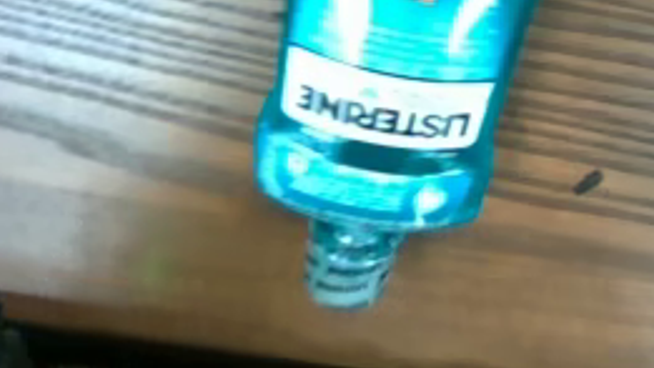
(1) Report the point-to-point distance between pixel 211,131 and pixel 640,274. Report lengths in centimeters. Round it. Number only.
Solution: 17
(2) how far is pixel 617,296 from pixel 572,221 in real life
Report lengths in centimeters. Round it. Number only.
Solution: 5
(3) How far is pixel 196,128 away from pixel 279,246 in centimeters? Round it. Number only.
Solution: 6
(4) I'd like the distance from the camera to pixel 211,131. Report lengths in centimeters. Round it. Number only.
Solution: 29
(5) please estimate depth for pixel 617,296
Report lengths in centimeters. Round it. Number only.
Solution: 32
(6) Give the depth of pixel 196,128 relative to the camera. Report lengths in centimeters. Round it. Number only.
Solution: 29
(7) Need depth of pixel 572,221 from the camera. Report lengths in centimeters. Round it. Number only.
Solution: 29
